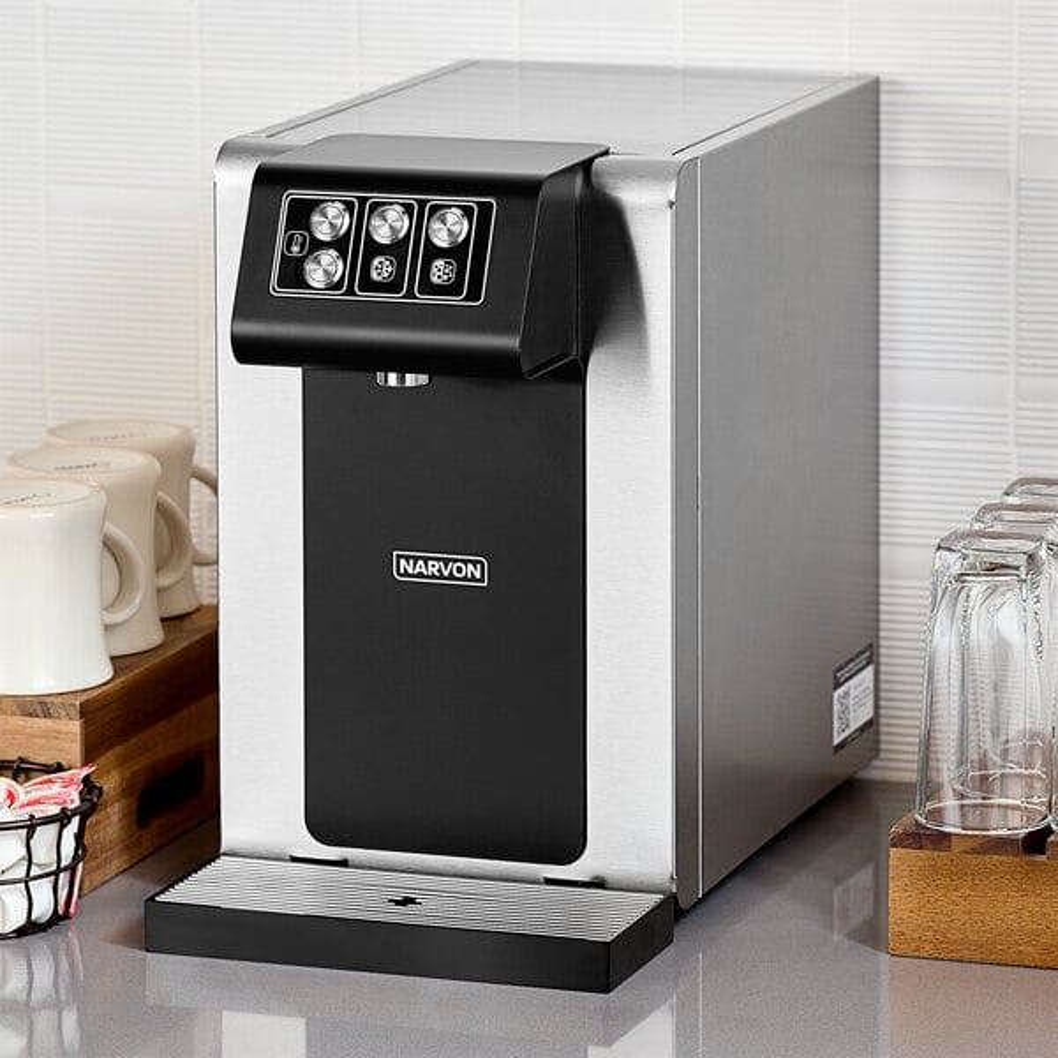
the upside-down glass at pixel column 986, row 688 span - 0.15 m
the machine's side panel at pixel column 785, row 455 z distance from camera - 2.06 m
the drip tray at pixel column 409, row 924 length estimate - 0.26 m
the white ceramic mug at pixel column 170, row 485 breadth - 0.08 m
